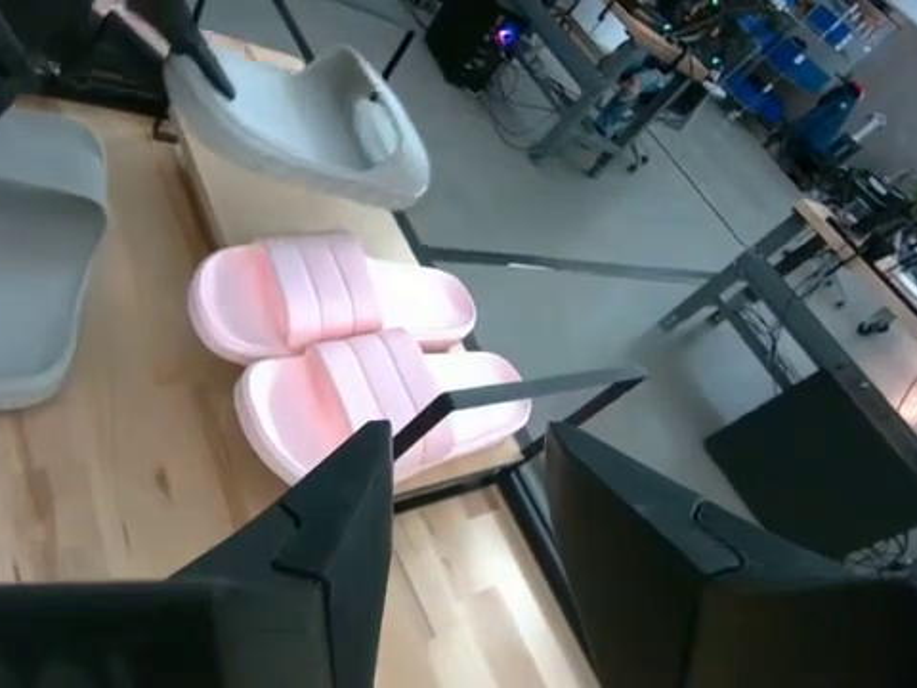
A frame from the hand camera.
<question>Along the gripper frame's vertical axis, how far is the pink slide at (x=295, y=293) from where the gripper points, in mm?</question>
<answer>down 64 millimeters</answer>
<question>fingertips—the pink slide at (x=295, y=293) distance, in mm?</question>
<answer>around 334 millimeters</answer>
